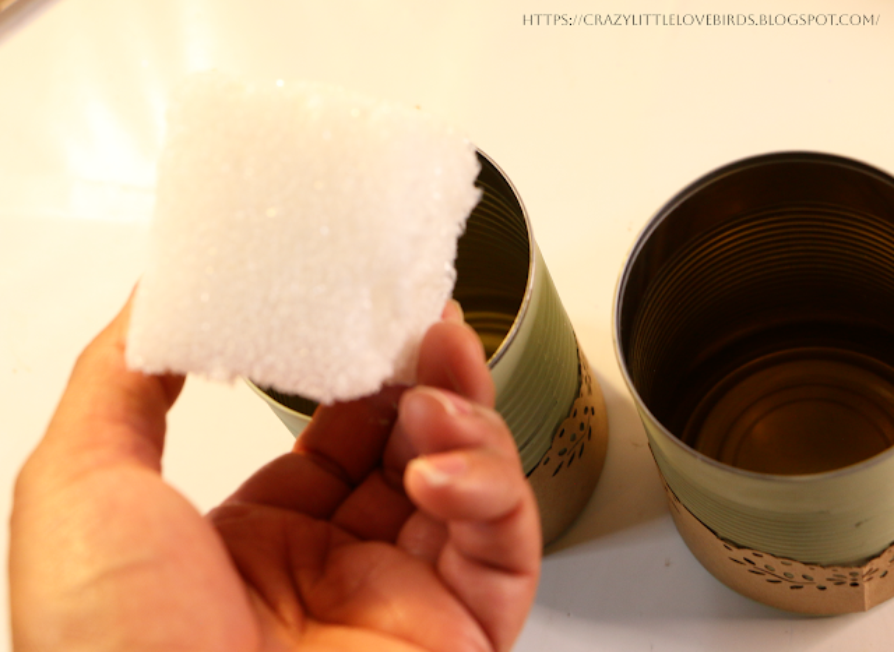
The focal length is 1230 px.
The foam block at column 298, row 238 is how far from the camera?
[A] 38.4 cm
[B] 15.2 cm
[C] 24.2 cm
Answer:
[C]
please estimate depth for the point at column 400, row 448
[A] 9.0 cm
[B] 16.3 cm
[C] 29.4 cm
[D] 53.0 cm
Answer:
[C]
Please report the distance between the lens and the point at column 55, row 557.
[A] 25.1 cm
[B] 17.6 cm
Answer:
[A]
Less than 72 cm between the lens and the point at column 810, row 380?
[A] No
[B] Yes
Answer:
[B]
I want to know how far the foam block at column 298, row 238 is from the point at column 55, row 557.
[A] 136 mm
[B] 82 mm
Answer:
[B]
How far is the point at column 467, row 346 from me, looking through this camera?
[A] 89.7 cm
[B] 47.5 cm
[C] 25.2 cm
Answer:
[C]
